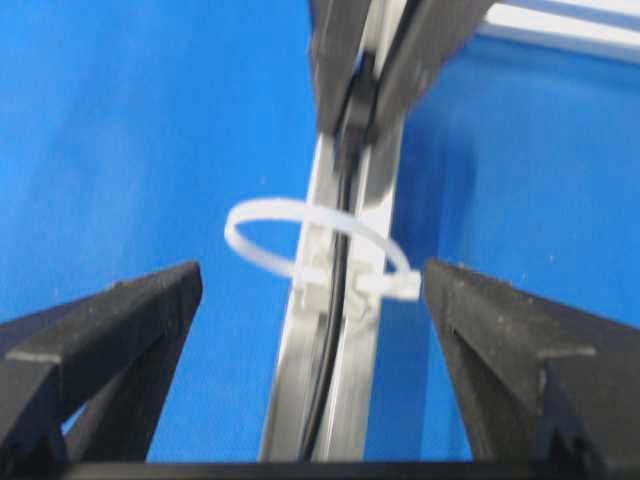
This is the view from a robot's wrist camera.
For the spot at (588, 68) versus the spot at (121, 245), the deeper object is the spot at (588, 68).
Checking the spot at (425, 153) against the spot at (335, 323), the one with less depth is the spot at (335, 323).
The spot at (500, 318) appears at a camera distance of 10.3 centimetres.
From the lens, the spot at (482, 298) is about 11.4 centimetres away.
